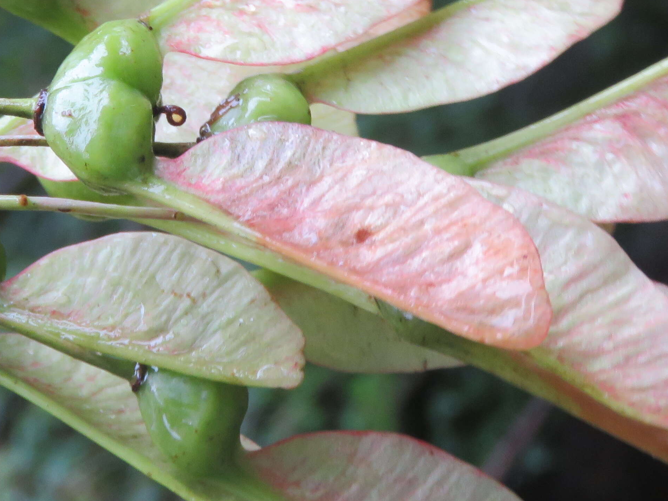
> Would the pink winged seed located at column 377, row 224 go between two walls 2 centimeters apart? Write 1 for yes and 0 for no.
1
> How long is the pink winged seed located at column 377, row 224 in reality? Roughly is fine. Tell me briefly.
Roughly 3 centimeters at its longest.
> What is the depth value of the pink winged seed located at column 377, row 224? Roughly is fine. Answer in a sentence.
It's 10 centimeters away.
